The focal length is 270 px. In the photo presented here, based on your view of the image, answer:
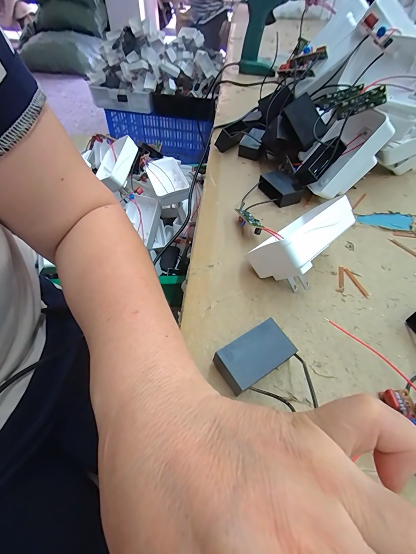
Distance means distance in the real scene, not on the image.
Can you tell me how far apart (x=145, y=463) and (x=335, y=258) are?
0.772 ft

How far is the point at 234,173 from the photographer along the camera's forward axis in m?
0.368

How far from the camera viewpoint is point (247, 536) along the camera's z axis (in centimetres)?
7.0

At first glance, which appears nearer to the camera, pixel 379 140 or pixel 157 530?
pixel 157 530

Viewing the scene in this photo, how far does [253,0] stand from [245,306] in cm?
73.1

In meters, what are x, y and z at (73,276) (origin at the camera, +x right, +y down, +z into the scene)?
(-0.097, -0.001, 0.195)

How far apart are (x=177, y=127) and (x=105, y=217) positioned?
153.7 centimetres

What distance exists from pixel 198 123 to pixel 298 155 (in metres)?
1.251

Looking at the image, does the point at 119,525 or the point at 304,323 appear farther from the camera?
the point at 304,323

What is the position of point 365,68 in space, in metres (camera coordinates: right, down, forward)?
(0.162, -0.215, 0.281)

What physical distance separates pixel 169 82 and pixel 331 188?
1.405m

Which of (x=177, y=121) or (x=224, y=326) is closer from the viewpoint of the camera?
(x=224, y=326)

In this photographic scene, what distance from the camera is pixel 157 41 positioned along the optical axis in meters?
1.406

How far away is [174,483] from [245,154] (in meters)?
0.388

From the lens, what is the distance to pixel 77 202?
0.671 ft

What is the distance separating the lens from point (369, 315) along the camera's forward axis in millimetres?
217

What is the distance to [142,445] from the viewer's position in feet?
0.316

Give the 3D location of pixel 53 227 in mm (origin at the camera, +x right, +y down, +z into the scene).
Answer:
(-119, -38, 208)

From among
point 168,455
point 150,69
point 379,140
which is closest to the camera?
point 168,455

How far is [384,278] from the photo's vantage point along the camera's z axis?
244 millimetres

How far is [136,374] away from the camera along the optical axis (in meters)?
0.119

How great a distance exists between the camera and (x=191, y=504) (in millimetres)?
78

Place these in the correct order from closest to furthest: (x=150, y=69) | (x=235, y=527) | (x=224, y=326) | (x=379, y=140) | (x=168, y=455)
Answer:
(x=235, y=527)
(x=168, y=455)
(x=224, y=326)
(x=379, y=140)
(x=150, y=69)
